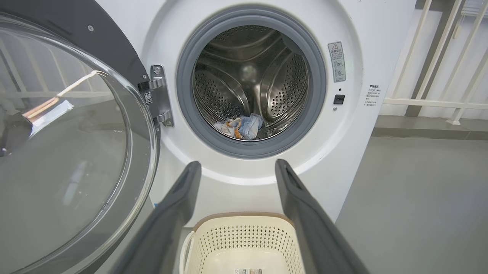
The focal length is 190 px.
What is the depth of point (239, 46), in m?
0.644
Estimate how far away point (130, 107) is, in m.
0.269
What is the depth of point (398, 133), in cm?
123.7
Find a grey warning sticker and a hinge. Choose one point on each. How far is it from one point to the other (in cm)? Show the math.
Grey warning sticker: at (336, 52), depth ≈ 36.4 cm
Hinge: at (153, 88), depth ≈ 36.7 cm
Gap across the image ≈ 37.1 cm
Depth gap = 36.7 - 36.4 = 0.3 cm
Total distance = sqrt(gap across the image^2 + depth gap^2) = sqrt(37.1^2 + 0.3^2) = 37.1 cm
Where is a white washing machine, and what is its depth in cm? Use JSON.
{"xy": [127, 88], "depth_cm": 23.1}
